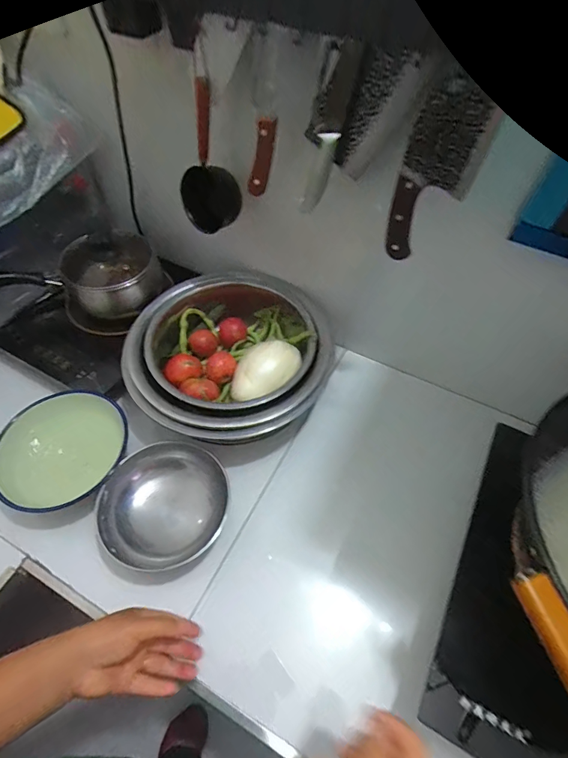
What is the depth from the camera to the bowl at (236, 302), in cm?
71.5
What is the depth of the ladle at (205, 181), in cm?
55.9
